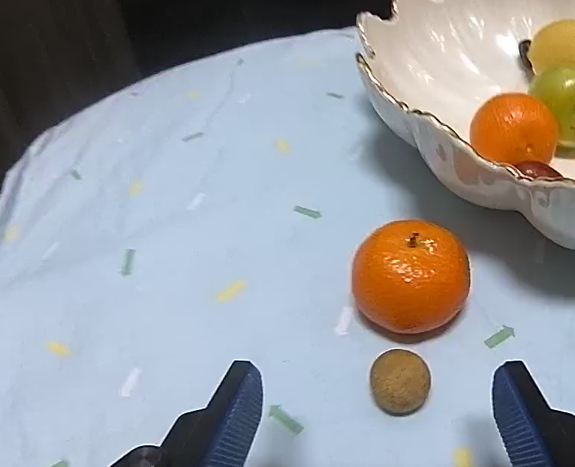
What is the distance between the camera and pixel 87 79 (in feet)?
2.004

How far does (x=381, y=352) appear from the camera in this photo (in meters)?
0.173

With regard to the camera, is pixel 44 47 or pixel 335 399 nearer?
pixel 335 399

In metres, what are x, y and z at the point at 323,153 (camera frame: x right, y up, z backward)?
(0.021, 0.047, -0.270)

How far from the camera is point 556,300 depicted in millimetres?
169

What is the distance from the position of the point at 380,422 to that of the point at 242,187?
154 millimetres

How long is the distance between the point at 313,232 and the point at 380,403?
0.323ft

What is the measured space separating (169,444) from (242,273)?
13.1 cm

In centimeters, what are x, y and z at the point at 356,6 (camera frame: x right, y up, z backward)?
(7.4, 28.3, -51.9)

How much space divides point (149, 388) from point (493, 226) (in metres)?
0.173

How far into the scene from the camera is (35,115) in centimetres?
52.6

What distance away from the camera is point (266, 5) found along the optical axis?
1.800 feet

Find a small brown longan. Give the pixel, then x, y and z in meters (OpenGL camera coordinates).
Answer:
(400,381), at (0.037, -0.050, -0.146)

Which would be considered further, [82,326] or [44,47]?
[44,47]

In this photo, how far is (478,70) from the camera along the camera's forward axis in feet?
0.948

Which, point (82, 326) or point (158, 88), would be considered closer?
point (82, 326)

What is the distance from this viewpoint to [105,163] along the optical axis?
0.309 metres

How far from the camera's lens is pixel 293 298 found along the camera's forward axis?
7.87 inches

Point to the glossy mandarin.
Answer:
(410, 276)
